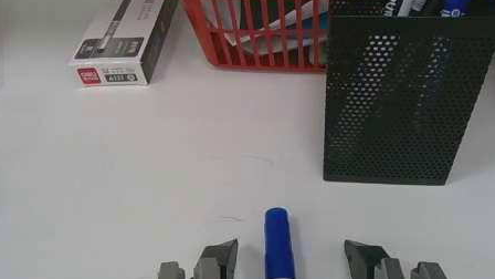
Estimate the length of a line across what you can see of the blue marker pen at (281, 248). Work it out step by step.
True size ≈ 1.4 cm
Edges: (264, 250), (292, 248)
Size in pixels = √((292 - 264)² + (250 - 248)²) = 28 px
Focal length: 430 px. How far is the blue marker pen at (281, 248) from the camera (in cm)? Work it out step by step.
Distance from the camera = focal length · true size / size in pixels = 430 · 1.4 / 28 = 21.5 cm
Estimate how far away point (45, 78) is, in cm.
35.2
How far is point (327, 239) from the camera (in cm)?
23.5
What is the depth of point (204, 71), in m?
0.34
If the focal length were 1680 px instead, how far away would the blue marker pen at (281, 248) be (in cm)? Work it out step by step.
Distance from the camera = focal length · true size / size in pixels = 1680 · 1.4 / 28 = 84.0 cm
